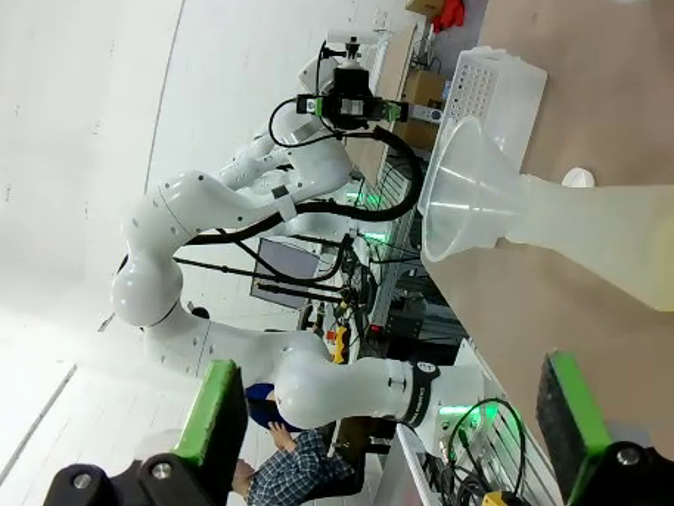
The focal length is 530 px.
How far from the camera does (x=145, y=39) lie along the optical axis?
3810mm

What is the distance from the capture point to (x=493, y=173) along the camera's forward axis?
0.34 metres

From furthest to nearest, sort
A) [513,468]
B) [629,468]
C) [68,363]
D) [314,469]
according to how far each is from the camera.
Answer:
[68,363] → [314,469] → [513,468] → [629,468]

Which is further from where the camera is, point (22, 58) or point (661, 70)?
point (22, 58)

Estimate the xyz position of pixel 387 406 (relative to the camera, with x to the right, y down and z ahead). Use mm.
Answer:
(90, 283, 951)

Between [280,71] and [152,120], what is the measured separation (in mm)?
1118

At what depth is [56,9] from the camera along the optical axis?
139.08 inches

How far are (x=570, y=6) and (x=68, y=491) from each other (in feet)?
2.48

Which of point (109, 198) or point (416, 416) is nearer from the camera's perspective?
point (416, 416)

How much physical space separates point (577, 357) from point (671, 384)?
0.14m

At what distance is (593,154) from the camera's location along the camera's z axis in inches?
21.23

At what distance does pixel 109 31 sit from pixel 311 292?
2.83m

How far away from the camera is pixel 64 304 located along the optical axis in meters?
4.00

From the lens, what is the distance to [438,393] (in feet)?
3.12

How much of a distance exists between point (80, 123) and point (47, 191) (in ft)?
2.11

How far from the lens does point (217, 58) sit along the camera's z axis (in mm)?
3995

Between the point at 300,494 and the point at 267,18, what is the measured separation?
3.44 m

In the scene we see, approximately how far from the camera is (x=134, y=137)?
407.1 cm

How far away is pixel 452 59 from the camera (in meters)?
3.98

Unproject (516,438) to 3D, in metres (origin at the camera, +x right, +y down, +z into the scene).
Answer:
(0.300, 0.319, 0.831)

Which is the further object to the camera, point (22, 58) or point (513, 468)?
point (22, 58)

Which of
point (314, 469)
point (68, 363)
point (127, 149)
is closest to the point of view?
point (314, 469)

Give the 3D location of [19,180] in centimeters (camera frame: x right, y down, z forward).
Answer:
(-268.2, -56.9, 392.0)
